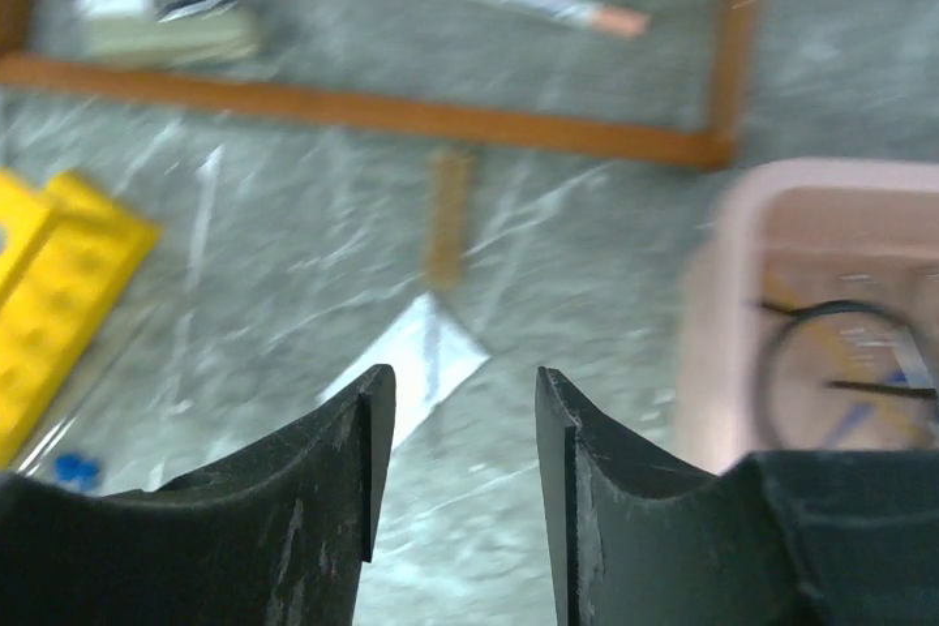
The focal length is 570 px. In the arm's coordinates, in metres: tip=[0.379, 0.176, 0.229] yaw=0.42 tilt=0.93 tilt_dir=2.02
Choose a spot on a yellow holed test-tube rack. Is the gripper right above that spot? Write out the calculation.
Yellow holed test-tube rack: at (29, 320)
Going straight down, the gripper lands at: (493, 357)
Gap right in the image ≈ -0.305 m
Gap up in the image ≈ 0.024 m
Image right, in the arm's axes = (cos(yaw), sin(yaw)) = (cos(0.42), sin(0.42)) = (0.913, 0.408)
Image up, in the arm's axes = (-sin(yaw), cos(yaw)) = (-0.408, 0.913)
Move = gap right × image right + gap up × image up = -0.305 × (0.913, 0.408) + 0.024 × (-0.408, 0.913) = (-0.288, -0.103) m
Target = tip + move = (0.379, 0.176) + (-0.288, -0.103) = (0.091, 0.073) m
Length of the move = √((-0.288)² + (-0.103)²) = 0.306 m
Lined up (within 0.02 m)? 0.306 ≥ 0.02, so no
